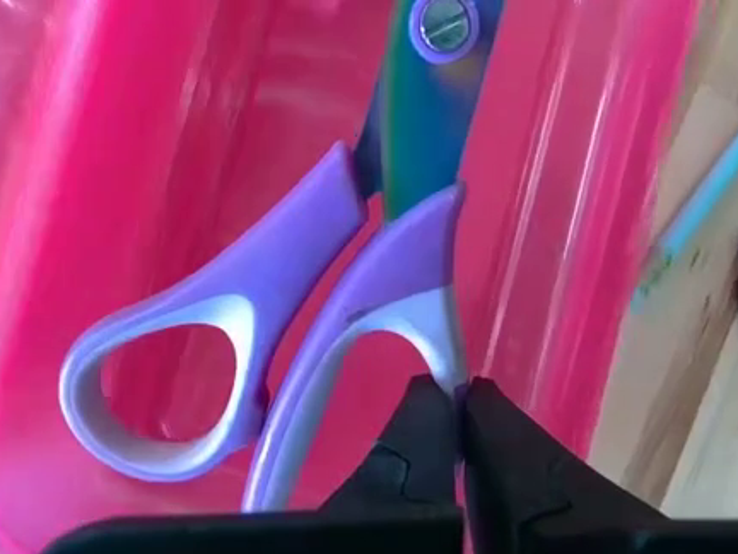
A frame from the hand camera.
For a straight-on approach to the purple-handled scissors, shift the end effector 42 millimetres to the left and 23 millimetres up.
